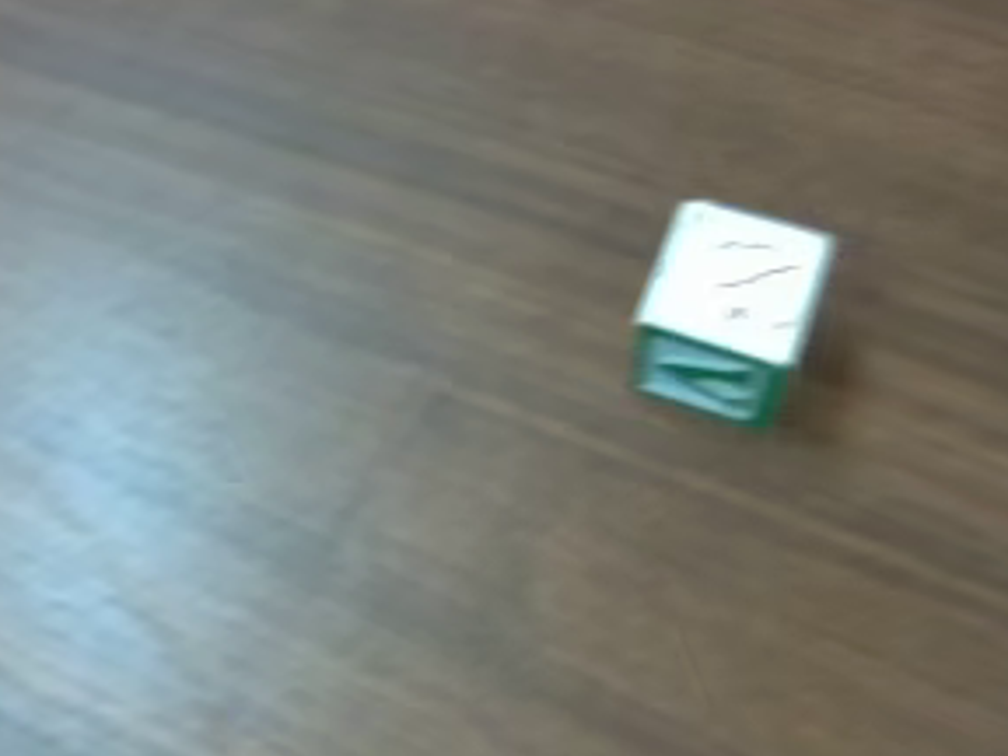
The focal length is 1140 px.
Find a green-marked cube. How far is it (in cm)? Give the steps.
Location: (736, 288)
Edges: (695, 409), (758, 219)
Apparent size = sqrt((758 - 695)^2 + (409 - 219)^2) = 200 px
True size: about 4.0 cm
Distance = focal length * true size / apparent size = 1140 * 4.0 / 200 = 22.8 cm
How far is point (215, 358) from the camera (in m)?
0.258
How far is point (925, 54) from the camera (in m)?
0.277
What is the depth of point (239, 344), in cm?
25.9
